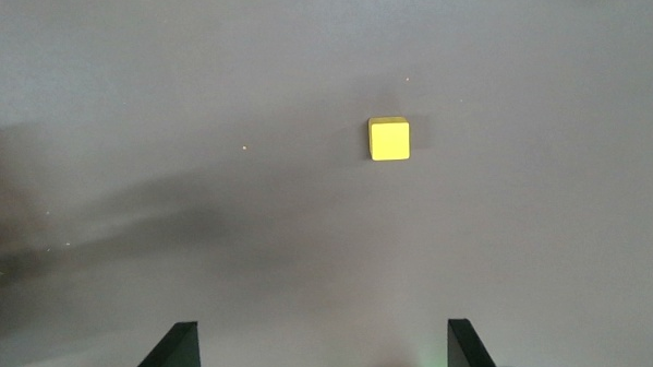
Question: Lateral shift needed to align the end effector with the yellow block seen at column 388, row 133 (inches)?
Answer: 2.5 right

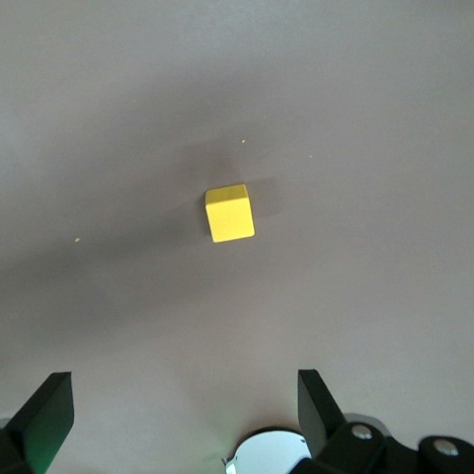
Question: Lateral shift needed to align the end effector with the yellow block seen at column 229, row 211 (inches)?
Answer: 1.4 right

